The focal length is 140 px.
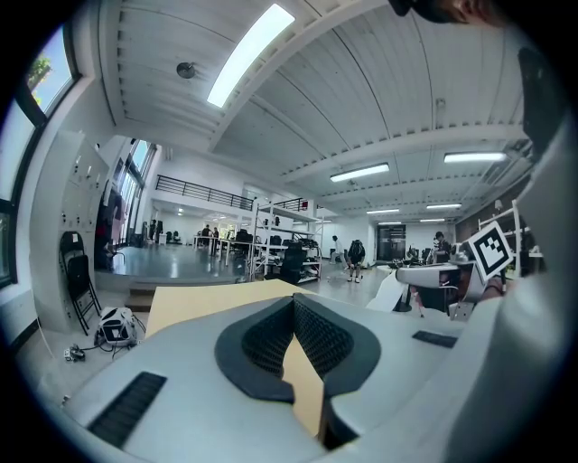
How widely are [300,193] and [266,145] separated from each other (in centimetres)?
196.3

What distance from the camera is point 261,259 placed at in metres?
2.910

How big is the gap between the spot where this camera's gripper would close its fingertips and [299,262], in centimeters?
244.2

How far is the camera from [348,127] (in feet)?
5.375

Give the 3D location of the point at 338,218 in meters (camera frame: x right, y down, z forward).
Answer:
(2.035, -0.448, 5.482)

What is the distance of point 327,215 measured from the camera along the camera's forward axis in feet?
17.713

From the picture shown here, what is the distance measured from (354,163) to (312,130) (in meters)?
1.212

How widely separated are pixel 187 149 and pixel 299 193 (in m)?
2.979

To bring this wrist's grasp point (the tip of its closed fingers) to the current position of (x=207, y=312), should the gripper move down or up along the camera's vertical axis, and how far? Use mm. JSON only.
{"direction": "down", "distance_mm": 343}

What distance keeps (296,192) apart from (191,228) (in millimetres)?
4509

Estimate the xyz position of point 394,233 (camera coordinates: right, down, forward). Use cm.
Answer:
(449.5, 19.8, 502.0)

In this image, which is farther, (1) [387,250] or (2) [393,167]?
(1) [387,250]

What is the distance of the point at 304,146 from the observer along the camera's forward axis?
223.0cm

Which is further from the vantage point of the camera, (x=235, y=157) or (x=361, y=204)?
(x=361, y=204)

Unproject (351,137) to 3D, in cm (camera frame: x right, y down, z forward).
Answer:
(100.2, -146.5, 184.3)

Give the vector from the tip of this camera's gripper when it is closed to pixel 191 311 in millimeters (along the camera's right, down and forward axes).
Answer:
(-464, 333, 394)

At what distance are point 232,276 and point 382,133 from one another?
12.172 feet

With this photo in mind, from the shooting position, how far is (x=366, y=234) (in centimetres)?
487.5

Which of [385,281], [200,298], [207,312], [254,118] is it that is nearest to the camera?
[385,281]

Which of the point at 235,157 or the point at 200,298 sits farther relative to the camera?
the point at 235,157

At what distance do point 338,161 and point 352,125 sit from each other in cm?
77.7

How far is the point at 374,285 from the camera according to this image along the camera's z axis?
11.262ft

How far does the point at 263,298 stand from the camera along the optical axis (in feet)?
2.641

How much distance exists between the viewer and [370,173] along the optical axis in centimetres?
212.9

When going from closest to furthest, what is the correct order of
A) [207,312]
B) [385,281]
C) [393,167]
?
[385,281] → [207,312] → [393,167]

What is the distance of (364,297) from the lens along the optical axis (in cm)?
258.1

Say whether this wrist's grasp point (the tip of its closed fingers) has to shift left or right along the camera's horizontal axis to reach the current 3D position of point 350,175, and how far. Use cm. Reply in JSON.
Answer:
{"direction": "right", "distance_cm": 115.5}
